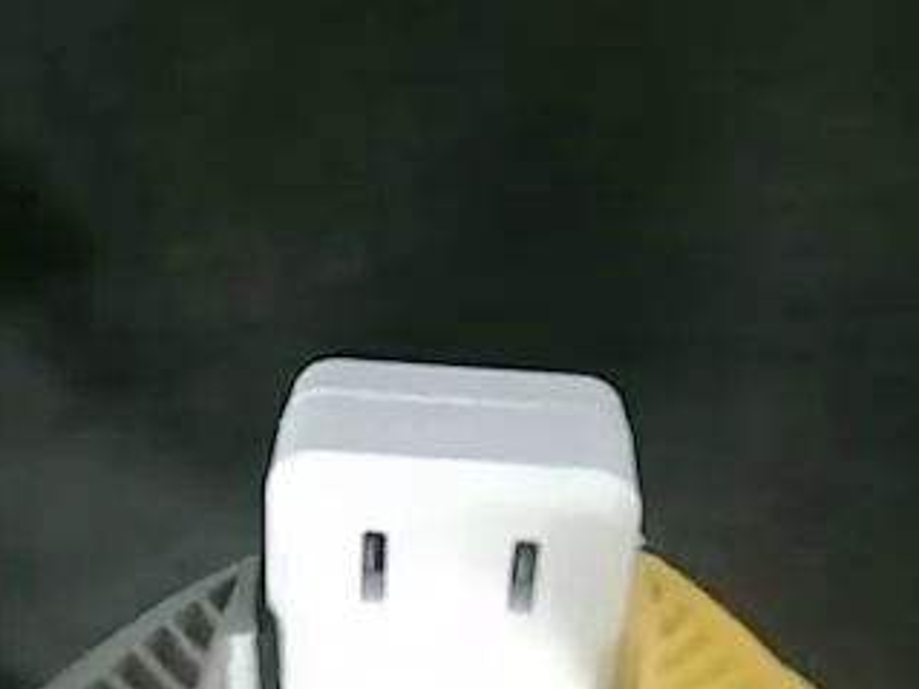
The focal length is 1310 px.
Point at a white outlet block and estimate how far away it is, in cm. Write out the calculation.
Position in the image: (456, 485)
Edges: (269, 631), (613, 656)
Apparent size = √((613 - 269)² + (656 - 631)²) = 345 px
True size ≈ 3.0 cm
Depth = focal length · true size / apparent size = 1310 · 3.0 / 345 = 11.4 cm
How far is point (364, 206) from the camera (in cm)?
12.1
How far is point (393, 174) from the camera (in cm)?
12.0
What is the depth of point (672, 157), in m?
0.121
